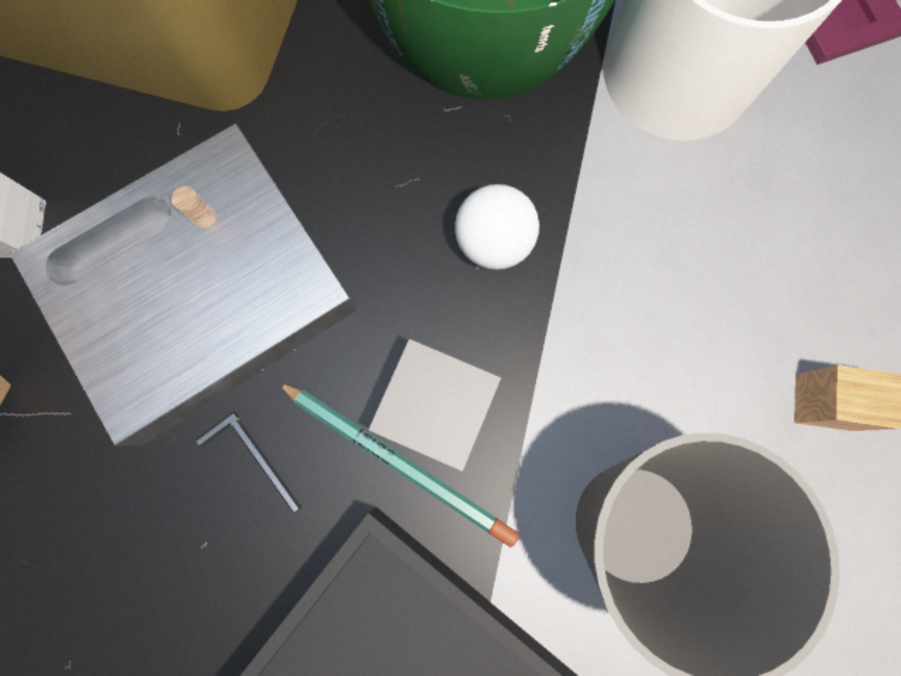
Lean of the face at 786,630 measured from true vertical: 8 degrees
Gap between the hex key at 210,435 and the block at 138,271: 0.01 metres
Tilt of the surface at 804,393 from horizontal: 90 degrees
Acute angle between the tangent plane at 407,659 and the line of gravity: 90 degrees
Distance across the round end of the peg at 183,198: 0.01 metres
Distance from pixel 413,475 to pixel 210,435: 0.11 metres
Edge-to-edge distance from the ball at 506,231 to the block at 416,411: 0.05 metres
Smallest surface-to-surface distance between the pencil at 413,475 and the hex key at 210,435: 0.03 metres
